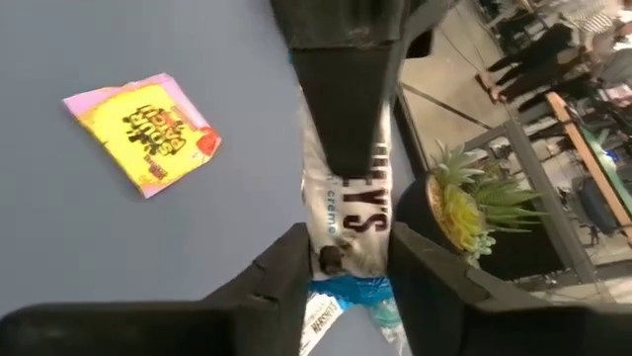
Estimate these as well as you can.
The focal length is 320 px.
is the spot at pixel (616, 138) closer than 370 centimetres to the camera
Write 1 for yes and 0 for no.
1
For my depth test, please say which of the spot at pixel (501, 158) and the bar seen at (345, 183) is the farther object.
spot at pixel (501, 158)
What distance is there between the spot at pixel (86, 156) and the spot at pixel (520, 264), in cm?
234.7
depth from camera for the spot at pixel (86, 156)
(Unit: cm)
19.5
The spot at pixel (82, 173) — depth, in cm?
19.0
